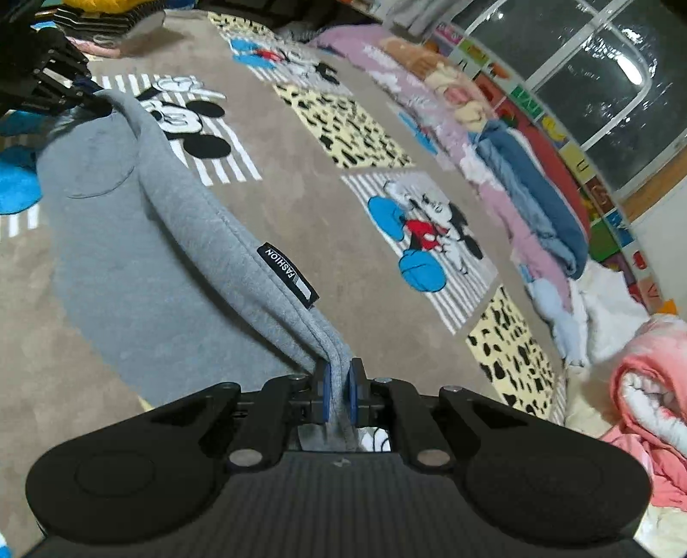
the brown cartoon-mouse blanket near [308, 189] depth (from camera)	0.42 meters
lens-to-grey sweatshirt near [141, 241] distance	0.21 meters
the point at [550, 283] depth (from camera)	0.72 meters
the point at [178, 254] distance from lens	0.22 meters
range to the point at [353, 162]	0.53 meters
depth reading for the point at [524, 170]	0.84 meters
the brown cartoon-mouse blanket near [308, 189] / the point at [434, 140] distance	0.68 meters
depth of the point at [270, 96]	0.51 meters
